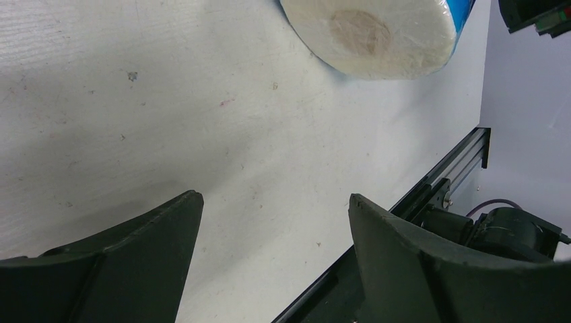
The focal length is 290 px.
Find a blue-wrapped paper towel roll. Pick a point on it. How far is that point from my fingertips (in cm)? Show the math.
Where the fingertips would meet: at (273, 198), depth ≈ 14.9 cm
Blue-wrapped paper towel roll: at (379, 38), depth ≈ 17.4 cm
Ahead = object depth - fingertip depth = 17.4 - 14.9 = 2.5 cm
Right of the fingertips ≈ 6.2 cm
Down from the fingertips ≈ -9.3 cm
Distance = sqrt(ahead^2 + right^2 + down^2) = sqrt(2.5^2 + 6.2^2 + (-9.3)^2) = 11.5 cm
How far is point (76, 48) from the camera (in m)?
0.128
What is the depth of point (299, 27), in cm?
20.7
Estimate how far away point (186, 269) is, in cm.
12.8
